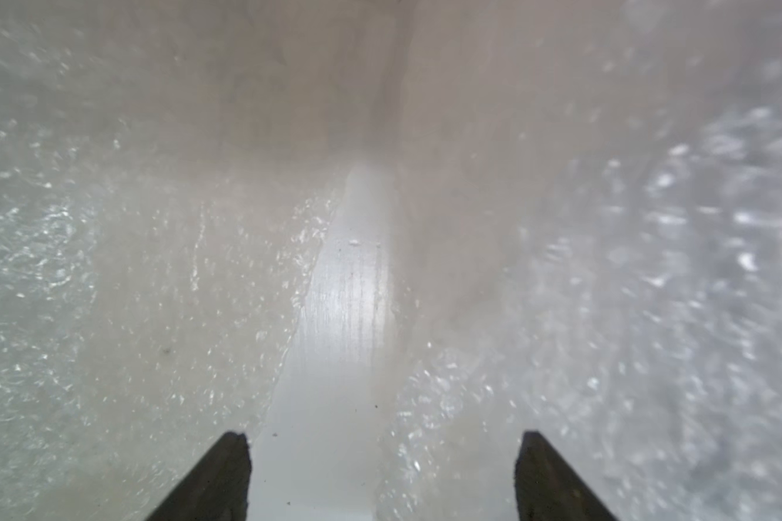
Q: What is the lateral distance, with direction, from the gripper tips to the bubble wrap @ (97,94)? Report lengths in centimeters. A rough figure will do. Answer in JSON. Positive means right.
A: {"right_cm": -11}
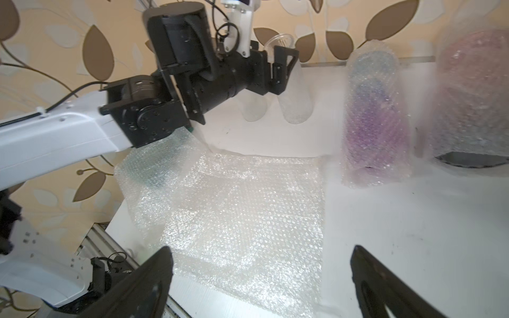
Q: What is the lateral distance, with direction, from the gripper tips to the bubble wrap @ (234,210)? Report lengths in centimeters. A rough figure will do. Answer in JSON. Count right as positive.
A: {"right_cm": -6}
